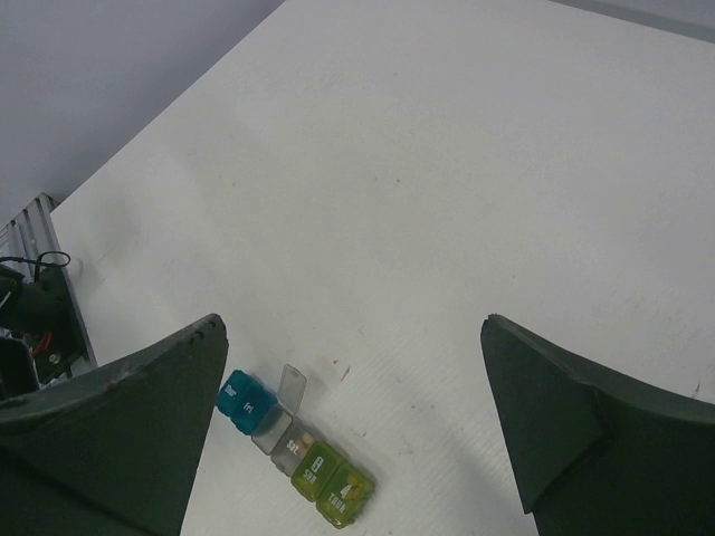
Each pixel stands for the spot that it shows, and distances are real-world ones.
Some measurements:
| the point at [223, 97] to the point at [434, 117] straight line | 37.5 centimetres |
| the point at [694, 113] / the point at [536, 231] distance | 17.5 centimetres |
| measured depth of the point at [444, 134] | 48.3 centimetres |
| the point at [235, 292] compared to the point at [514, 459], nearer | the point at [514, 459] |
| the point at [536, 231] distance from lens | 39.0 centimetres |
